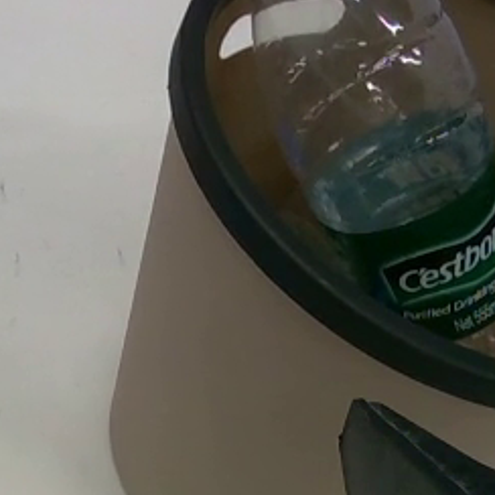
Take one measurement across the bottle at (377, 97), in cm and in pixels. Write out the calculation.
Real span ≈ 6.0 cm
Opposite edges: (276, 131), (468, 67)
Span in pixels = sqrt((468 - 276)^2 + (131 - 67)^2) = 202 px
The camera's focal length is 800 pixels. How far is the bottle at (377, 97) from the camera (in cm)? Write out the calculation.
Distance from the camera = focal length * real span / span in pixels = 800 * 6.0 / 202 = 23.8 cm
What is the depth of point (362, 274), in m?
0.269
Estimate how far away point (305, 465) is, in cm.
26.9
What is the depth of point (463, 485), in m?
0.098
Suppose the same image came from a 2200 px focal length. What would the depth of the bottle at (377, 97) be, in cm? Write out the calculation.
Distance from the camera = focal length * real span / span in pixels = 2200 * 6.0 / 202 = 65.3 cm
